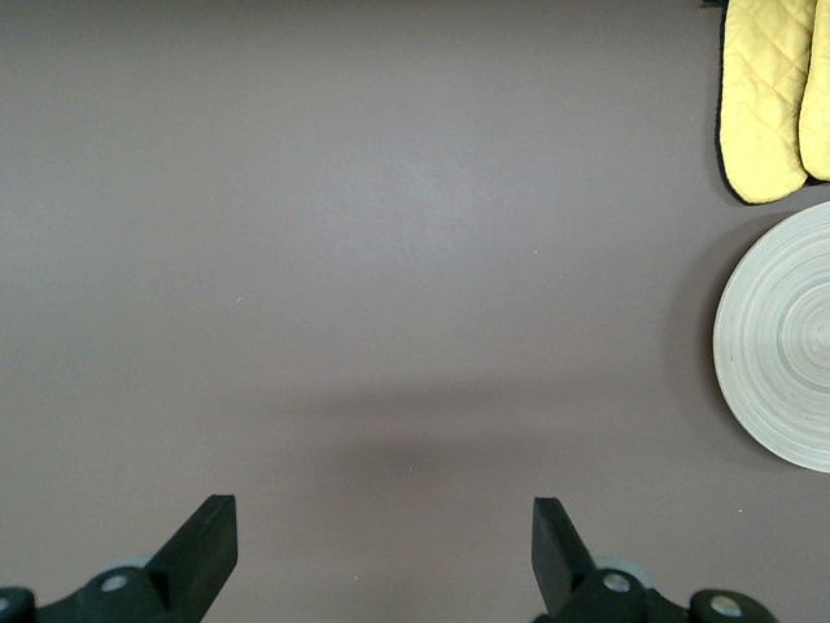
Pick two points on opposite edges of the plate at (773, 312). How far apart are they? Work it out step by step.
Physical span ~ 23.7 cm
Opposite edges: (771, 230), (771, 451)
Span in pixels = 451 - 230 = 221 px
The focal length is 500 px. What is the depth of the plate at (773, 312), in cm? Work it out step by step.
Distance from the camera = focal length * physical span / span in pixels = 500 * 23.7 / 221 = 53.6 cm
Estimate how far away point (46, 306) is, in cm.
57.9
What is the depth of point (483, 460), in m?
0.579
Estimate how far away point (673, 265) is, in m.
0.558
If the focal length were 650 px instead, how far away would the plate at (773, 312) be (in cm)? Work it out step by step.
Distance from the camera = focal length * physical span / span in pixels = 650 * 23.7 / 221 = 69.7 cm
